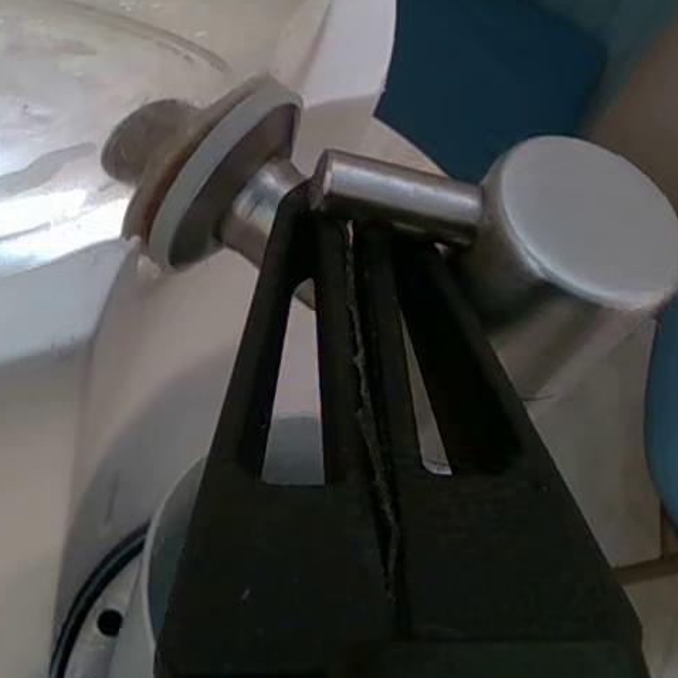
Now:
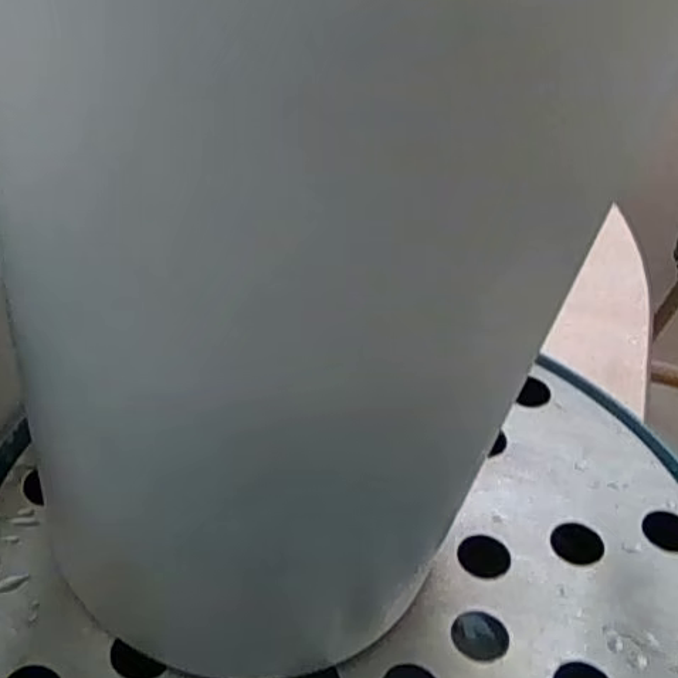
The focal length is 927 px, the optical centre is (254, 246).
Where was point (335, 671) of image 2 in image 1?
out of view
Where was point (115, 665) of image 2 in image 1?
out of view
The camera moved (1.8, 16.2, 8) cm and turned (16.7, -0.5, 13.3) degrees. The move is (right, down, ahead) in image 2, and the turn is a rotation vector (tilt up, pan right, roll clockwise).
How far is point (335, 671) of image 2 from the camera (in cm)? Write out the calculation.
Match in image 1: out of view, so can't triangulate
Estimated depth ≈ 13.2 cm
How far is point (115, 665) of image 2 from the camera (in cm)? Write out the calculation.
Match in image 1: out of view, so can't triangulate
Estimated depth ≈ 13.1 cm
